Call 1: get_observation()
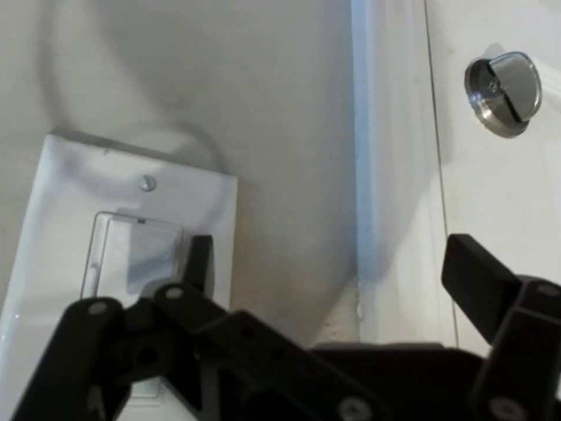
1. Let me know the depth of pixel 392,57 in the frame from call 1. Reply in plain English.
It's roughly 25.3 centimetres from the lens.
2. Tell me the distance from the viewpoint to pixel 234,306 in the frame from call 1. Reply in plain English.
Looks like 17.7 centimetres.
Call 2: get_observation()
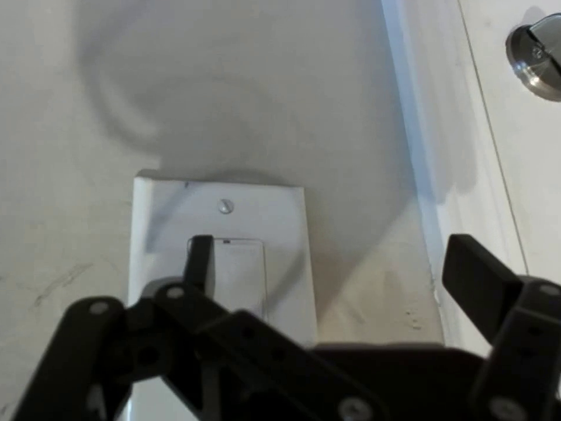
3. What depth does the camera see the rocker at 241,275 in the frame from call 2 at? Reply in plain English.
The camera is 18.0 centimetres from the rocker at 241,275 in the frame from call 2.
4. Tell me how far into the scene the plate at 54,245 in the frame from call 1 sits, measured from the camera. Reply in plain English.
The camera is 14.8 centimetres from the plate at 54,245 in the frame from call 1.
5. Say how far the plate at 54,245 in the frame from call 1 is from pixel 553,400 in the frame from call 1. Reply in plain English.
14.7 centimetres or so.
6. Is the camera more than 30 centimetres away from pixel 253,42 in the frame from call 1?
Nope
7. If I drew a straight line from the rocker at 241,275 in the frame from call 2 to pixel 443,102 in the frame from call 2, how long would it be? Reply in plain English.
Somewhere around 15.5 centimetres.
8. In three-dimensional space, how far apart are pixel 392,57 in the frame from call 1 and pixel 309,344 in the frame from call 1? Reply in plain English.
~16.9 centimetres
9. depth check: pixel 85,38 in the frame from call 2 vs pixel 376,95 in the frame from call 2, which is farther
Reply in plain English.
Pixel 376,95 in the frame from call 2 is more distant.
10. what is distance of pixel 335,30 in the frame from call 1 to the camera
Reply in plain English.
25.1 centimetres from the camera.
